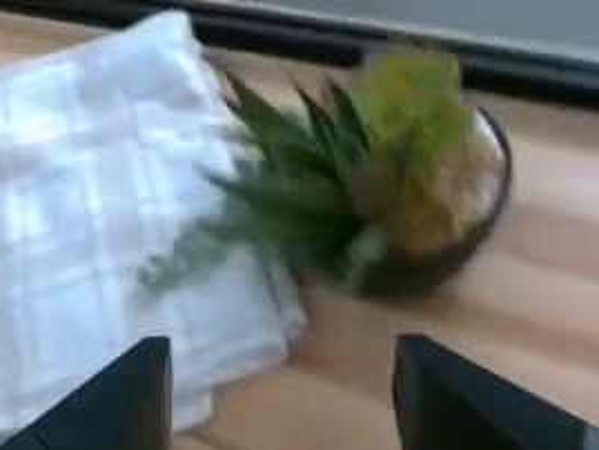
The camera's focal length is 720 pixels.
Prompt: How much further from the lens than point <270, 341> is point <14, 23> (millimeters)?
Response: 198 mm

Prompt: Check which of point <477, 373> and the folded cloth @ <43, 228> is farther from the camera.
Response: the folded cloth @ <43, 228>

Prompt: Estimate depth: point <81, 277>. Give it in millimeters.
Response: 347 mm

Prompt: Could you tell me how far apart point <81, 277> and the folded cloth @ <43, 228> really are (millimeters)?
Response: 44 mm

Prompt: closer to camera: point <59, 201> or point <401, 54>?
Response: point <401, 54>

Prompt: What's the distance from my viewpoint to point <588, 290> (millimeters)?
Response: 339 mm

